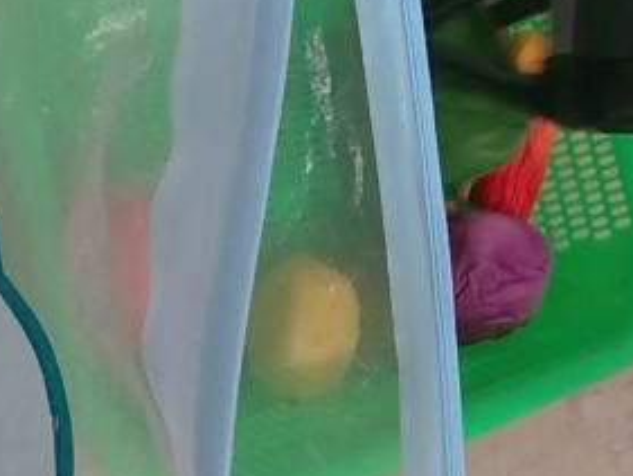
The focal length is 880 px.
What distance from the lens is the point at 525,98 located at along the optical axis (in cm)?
30.0

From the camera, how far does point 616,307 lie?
49.9cm

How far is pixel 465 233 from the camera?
46.1cm

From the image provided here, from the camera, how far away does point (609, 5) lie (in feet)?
0.88

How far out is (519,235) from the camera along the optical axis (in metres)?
0.47

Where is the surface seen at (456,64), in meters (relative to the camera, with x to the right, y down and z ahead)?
(0.046, -0.058, 0.310)

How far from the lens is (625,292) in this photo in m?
0.51

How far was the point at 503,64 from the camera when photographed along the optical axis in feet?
1.02

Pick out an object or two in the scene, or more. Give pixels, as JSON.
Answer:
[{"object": "pale blue zipper", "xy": [242, 109]}]

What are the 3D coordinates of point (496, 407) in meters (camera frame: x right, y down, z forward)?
(0.078, 0.074, 0.392)

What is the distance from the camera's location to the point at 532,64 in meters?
0.32

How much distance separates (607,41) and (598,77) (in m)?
0.01
